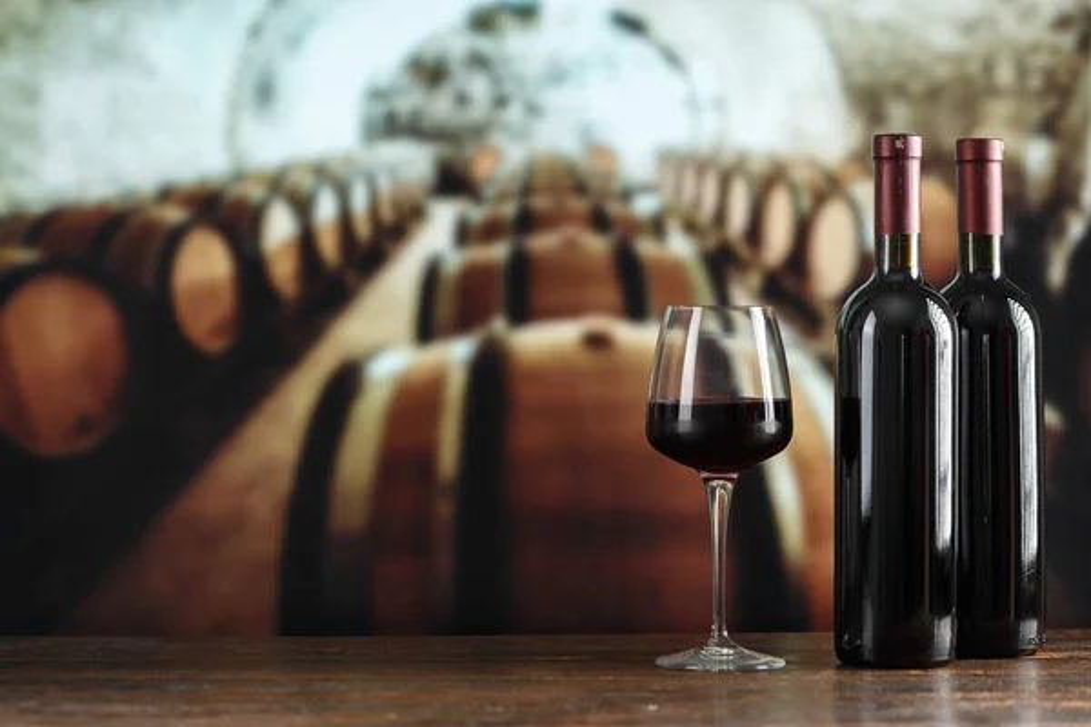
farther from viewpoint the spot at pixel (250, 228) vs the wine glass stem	The spot at pixel (250, 228)
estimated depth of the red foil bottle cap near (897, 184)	5 ft
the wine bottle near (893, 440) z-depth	5 ft
